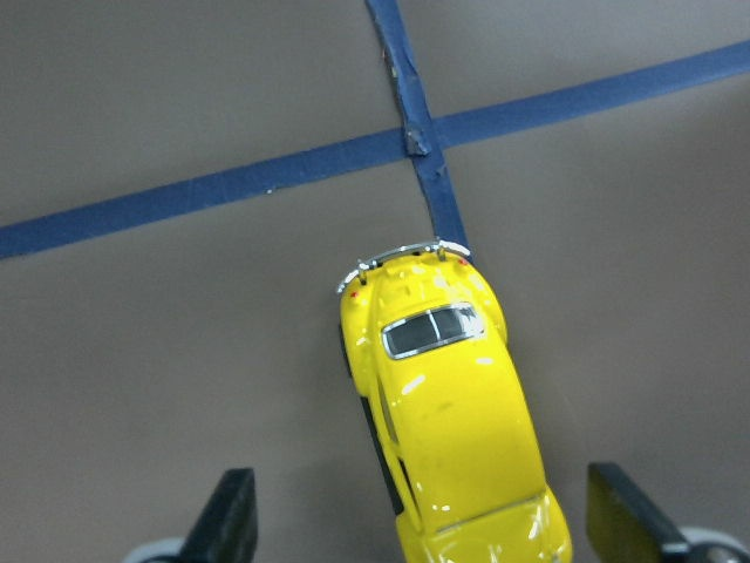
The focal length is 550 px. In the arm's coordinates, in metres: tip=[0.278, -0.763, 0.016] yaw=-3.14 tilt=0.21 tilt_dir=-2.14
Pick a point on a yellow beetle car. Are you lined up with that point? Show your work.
Yellow beetle car: at (438, 399)
Going straight down, the gripper lands at: (417, 477)
Offset right in the picture ≈ 0.002 m
Offset up in the picture ≈ 0.027 m
Picture right, in the arm's axes = (cos(yaw), sin(yaw)) = (cos(-3.14), sin(-3.14)) = (-1.000, -0.002)
Picture up, in the arm's axes = (-sin(yaw), cos(yaw)) = (0.002, -1.000)
Move = offset right · picture right + offset up · picture up = 0.002 · (-1.000, -0.002) + 0.027 · (0.002, -1.000) = (-0.002, -0.027) m
Target = tip + move = (0.278, -0.763) + (-0.002, -0.027) = (0.276, -0.790) m
Length of the move = √((-0.002)² + (-0.027)²) = 0.027 m
Lined up (within 0.02 m)? 0.027 ≥ 0.02, so no
